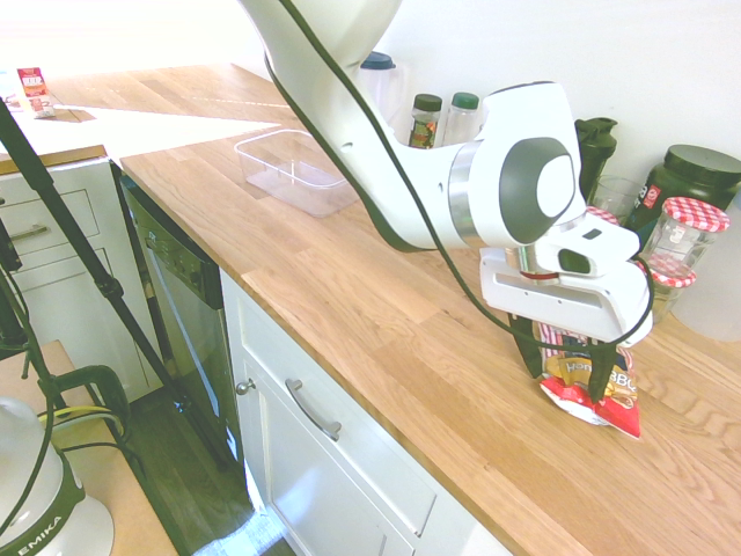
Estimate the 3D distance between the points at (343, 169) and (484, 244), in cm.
14.0
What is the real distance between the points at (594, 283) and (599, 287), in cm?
0.7
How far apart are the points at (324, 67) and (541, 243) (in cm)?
27.0
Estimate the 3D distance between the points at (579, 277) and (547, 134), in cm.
13.9
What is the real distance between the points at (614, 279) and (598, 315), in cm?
4.8
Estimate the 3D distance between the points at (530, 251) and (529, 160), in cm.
12.8
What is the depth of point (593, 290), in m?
0.437
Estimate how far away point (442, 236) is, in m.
0.403
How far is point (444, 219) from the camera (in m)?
0.387
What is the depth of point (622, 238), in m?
0.421
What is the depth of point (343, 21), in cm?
24.0
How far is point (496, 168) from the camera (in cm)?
34.7
